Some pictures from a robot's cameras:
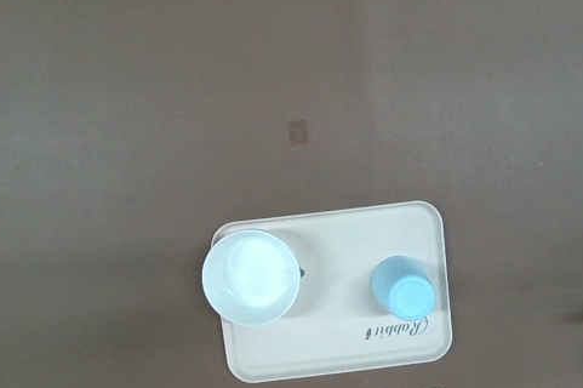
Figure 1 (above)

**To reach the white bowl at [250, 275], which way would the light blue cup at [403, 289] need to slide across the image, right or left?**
Left

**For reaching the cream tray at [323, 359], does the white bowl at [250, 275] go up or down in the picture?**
Down

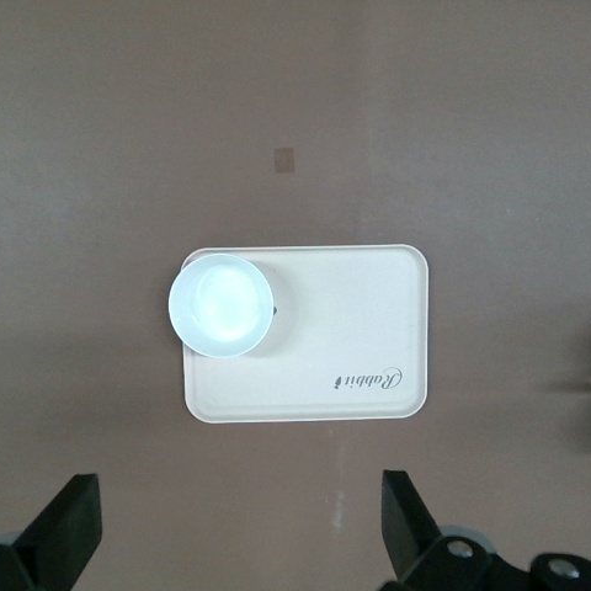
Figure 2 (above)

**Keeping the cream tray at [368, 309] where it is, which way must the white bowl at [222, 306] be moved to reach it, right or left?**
Right

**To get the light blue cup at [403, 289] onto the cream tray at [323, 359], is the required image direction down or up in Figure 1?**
Down

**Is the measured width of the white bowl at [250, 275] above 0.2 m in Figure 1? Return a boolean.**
False

